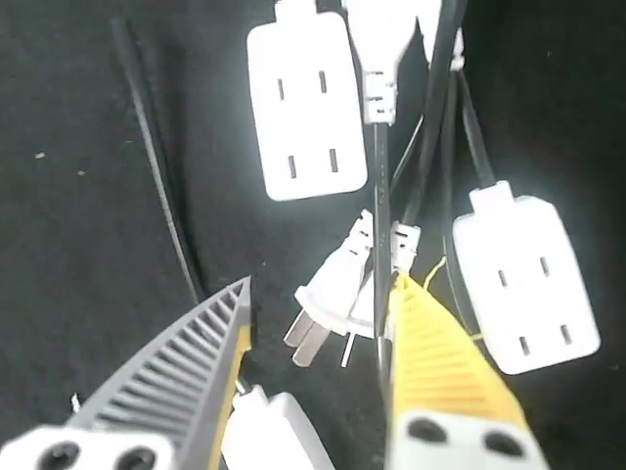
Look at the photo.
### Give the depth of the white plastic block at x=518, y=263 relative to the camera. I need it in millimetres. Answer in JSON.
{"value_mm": 131}

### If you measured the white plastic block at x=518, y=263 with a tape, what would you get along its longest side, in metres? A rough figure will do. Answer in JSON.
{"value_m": 0.06}

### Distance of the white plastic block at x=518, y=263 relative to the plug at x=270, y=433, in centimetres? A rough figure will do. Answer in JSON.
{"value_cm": 10}

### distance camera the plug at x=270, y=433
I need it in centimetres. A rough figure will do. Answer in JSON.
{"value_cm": 16}

